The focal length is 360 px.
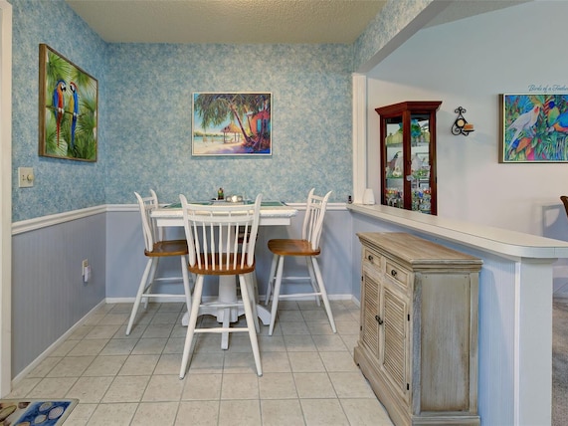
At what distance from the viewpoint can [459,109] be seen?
3233 millimetres

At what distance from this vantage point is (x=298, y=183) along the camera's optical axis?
3.29m

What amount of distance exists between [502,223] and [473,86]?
132 cm

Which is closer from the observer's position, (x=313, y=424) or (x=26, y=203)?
(x=313, y=424)

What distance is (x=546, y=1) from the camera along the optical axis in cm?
324

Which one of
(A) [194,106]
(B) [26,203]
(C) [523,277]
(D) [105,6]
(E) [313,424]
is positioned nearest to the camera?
(C) [523,277]

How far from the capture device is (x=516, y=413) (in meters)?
1.25

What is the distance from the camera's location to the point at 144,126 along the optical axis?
10.6 ft

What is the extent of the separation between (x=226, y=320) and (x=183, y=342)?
33 centimetres

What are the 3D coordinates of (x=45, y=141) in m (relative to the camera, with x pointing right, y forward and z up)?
(-1.45, 2.23, 0.43)

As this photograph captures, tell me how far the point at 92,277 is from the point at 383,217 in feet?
7.70

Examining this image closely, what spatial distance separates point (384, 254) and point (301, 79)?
211 centimetres

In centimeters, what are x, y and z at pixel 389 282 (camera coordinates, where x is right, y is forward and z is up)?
(49, 165, -32)

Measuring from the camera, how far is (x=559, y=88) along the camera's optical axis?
330 cm

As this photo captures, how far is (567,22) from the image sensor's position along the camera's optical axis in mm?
3294

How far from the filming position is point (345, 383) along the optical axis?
189 cm

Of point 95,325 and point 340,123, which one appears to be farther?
point 340,123

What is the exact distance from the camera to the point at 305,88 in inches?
128

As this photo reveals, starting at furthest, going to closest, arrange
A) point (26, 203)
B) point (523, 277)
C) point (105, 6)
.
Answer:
point (105, 6) → point (26, 203) → point (523, 277)

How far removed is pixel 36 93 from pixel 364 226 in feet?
7.99

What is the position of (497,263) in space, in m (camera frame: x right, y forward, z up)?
(0.82, 1.34, -0.19)

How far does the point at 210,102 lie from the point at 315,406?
8.40ft
